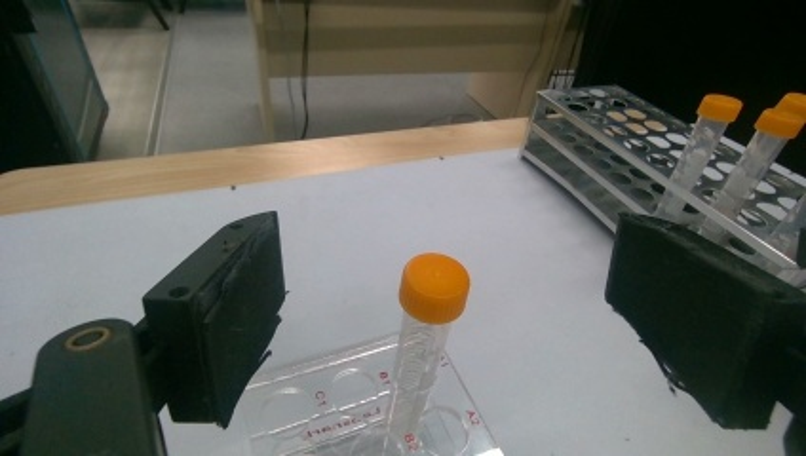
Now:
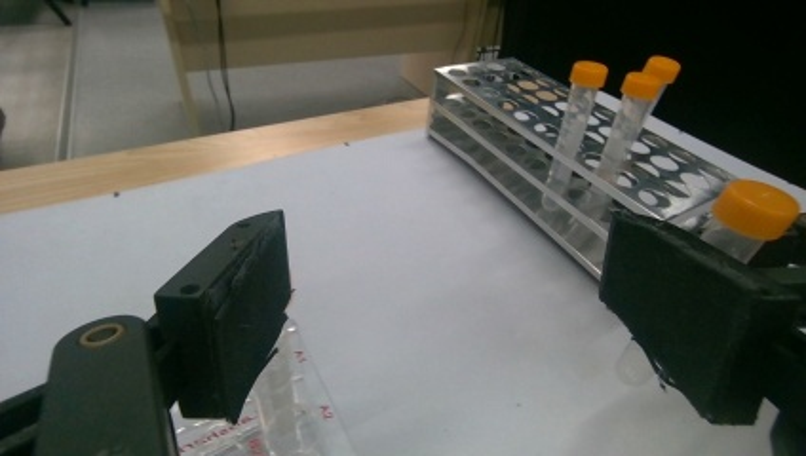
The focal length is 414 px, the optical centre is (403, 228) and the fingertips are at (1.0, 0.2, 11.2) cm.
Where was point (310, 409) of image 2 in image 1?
[455, 413]
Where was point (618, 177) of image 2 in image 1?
[738, 214]
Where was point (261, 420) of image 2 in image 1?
[389, 415]
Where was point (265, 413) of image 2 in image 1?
[396, 409]
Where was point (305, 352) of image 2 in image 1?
[446, 357]
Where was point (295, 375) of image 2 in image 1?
[439, 378]
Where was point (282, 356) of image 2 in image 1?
[425, 358]
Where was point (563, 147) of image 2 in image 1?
[679, 179]
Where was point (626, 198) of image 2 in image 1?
[752, 237]
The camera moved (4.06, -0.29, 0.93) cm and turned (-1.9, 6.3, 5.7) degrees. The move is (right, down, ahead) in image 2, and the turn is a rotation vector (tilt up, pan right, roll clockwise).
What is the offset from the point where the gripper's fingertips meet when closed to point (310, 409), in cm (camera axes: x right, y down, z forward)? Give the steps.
Same point in image 1: (455, 413)
Lens distortion: small
Without the rotation = (455, 413) rotated by (1.9, -6.3, -5.7) degrees = (426, 391)
Shift in x = 426 - 310 = 116 px
Pixels from centre = 426 - 403 = 23 px
Depth = (focal length * move right - pixels from centre * move ahead) / shift = (414 * 4.06 - 23 * 0.93) / 116 = (1680.84 - 21.39) / 116 = 1659.45 / 116 = 14.3 cm
Right of the camera = (x - centre x) * depth / focal length = (310 - 403) * 14.3 / 414 = -3.2 cm
Down from the camera = (y - centre y) * depth / focal length = (409 - 228) * 14.3 / 414 = 6.3 cm
Offset = (right, down, depth) - fingertips = (-3.2, 6.3, 14.3) - (1.0, 0.2, 11.2) = (-4.2, 6.1, 3.1) cm
If I closed now, would that point be between the fingertips? no
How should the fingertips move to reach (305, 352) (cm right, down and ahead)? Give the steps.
Same point in image 1: (446, 357)
Lens distortion: small
Without the rotation = (446, 357) rotated by (1.9, -6.3, -5.7) degrees = (412, 339)
Shift in x = 412 - 305 = 107 px
Pixels from centre = 412 - 403 = 9 px
Depth = (focal length * move right - pixels from centre * move ahead) / shift = (414 * 4.06 - 9 * 0.93) / 107 = (1680.84 - 8.37) / 107 = 1672.47 / 107 = 15.6 cm
Right of the camera = (x - centre x) * depth / focal length = (305 - 403) * 15.6 / 414 = -3.7 cm
Down from the camera = (y - centre y) * depth / focal length = (352 - 228) * 15.6 / 414 = 4.7 cm
Offset = (right, down, depth) - fingertips = (-3.7, 4.7, 15.6) - (1.0, 0.2, 11.2) = (-4.7, 4.5, 4.4) cm
If I closed now, would that point be between the fingertips? no
